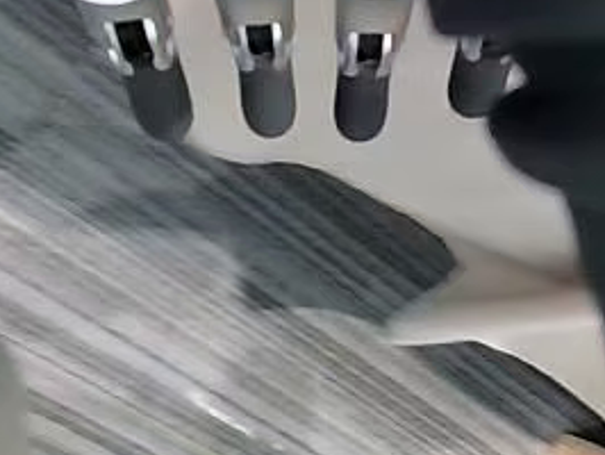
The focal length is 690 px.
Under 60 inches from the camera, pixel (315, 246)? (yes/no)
Yes

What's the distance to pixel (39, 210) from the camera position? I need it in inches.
Roughly 22.1 inches.

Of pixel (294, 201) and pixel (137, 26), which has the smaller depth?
That would be pixel (137, 26).

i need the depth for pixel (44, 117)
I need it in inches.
Somewhere near 21.7 inches.

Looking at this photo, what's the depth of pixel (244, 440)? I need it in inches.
About 26.2 inches.

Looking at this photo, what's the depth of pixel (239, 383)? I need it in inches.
The camera is 25.7 inches from pixel (239, 383).

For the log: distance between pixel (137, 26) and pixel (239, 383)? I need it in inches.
I get 21.6 inches.

